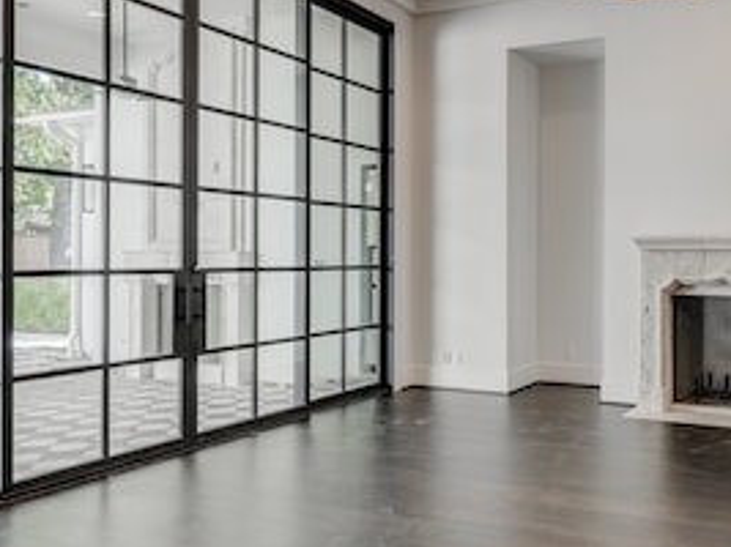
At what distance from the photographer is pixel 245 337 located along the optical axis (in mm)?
5755

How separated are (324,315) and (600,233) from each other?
2674mm

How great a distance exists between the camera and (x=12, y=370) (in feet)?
14.1

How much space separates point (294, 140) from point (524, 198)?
2.20 metres

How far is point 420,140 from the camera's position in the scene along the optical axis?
7.37 meters

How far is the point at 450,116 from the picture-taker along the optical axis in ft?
23.5

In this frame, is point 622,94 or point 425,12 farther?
point 425,12

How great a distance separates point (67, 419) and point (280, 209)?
2.14 meters

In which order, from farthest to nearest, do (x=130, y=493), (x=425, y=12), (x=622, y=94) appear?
(x=425, y=12)
(x=622, y=94)
(x=130, y=493)

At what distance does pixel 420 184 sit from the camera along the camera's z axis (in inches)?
290

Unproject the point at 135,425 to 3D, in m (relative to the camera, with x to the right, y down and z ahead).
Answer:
(-1.38, 0.95, 5.22)

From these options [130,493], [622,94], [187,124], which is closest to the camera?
[130,493]

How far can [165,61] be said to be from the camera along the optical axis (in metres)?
5.13

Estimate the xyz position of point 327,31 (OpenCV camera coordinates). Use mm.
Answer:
(-266, -2031, 6553)

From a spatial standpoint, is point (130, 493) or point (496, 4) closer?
point (130, 493)

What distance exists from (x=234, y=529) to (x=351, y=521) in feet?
1.72

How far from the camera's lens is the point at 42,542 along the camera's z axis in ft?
12.0

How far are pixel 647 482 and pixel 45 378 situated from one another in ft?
10.9

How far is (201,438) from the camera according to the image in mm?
5310

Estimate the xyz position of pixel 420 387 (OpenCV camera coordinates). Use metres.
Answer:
(0.56, 1.07, 7.25)

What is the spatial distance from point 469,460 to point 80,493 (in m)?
2.10

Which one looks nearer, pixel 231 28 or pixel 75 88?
pixel 75 88

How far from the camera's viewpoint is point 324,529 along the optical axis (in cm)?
360
